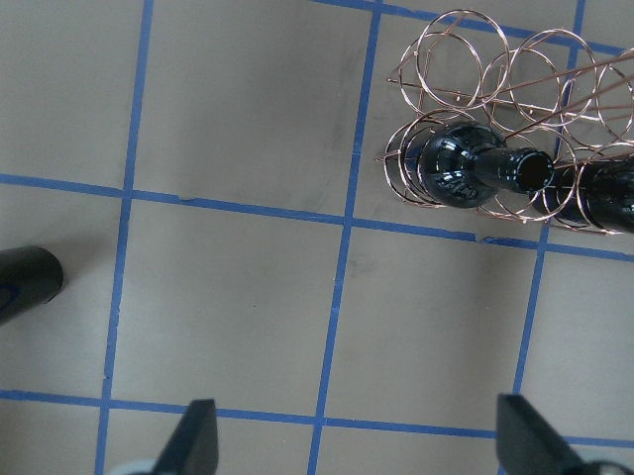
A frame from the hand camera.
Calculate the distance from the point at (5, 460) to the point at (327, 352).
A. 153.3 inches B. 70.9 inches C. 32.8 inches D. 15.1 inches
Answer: D
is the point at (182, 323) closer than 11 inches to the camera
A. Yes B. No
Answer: B
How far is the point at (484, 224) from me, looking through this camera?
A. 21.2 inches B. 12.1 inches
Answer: A
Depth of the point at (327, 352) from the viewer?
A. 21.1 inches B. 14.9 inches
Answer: A
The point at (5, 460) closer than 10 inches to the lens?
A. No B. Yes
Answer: A
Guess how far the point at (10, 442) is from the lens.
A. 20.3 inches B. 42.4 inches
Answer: A
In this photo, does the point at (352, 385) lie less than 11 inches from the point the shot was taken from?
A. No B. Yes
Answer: A
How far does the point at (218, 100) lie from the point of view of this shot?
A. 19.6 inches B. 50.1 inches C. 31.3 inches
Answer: A
